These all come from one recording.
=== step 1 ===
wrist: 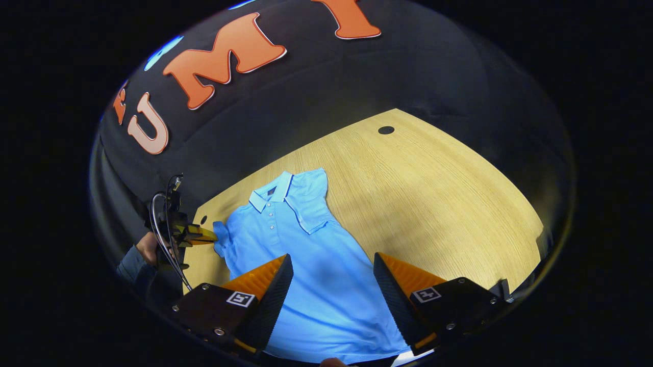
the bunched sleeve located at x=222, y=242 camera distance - 36 centimeters
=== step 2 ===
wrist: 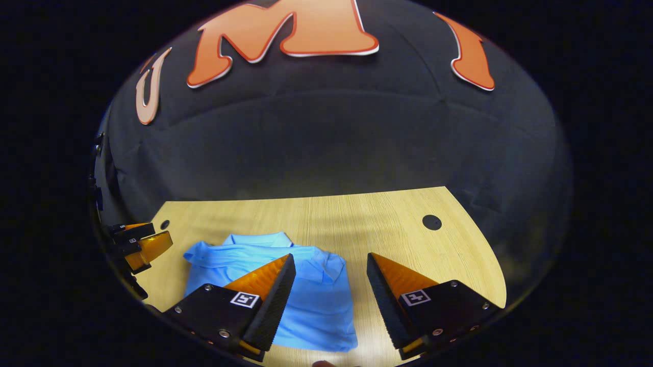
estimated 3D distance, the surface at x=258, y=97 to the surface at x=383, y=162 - 29 centimeters
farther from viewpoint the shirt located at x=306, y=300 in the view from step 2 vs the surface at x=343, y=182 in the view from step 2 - the surface at x=343, y=182 in the view from step 2
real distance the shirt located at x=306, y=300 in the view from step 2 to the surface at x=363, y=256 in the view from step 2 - 14 centimeters
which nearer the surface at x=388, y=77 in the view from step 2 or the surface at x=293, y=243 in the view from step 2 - the surface at x=388, y=77 in the view from step 2
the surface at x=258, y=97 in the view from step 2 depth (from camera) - 22 centimeters
